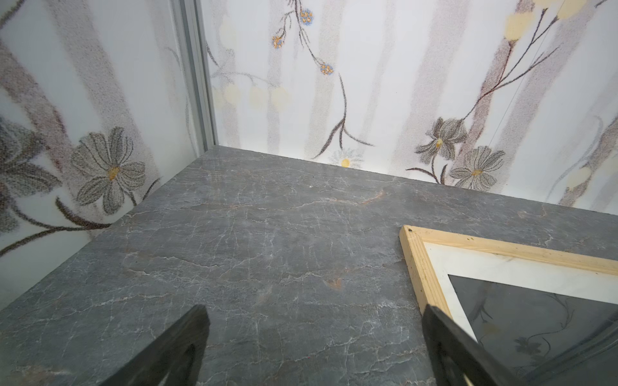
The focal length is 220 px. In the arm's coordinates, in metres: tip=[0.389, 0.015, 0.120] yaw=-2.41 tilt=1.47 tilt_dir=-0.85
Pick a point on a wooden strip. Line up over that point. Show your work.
Wooden strip: pixel (428, 291)
Where the gripper would land: below the picture
Offset right in the picture ~ 0.131 m
Offset up in the picture ~ 0.083 m
Picture right, in the arm's axes = (cos(yaw), sin(yaw)) = (cos(-2.41), sin(-2.41)) = (-0.744, -0.668)
Picture up, in the arm's axes = (-sin(yaw), cos(yaw)) = (0.668, -0.744)
Move = offset right * picture right + offset up * picture up = 0.131 * (-0.744, -0.668) + 0.083 * (0.668, -0.744) = (-0.042, -0.149) m
New position = tip + move = (0.389, 0.015) + (-0.042, -0.149) = (0.347, -0.134) m
Length of the move = sqrt((-0.042)**2 + (-0.149)**2) = 0.155 m
Lined up before the move (within 0.02 m)? 0.155 >= 0.02, so no
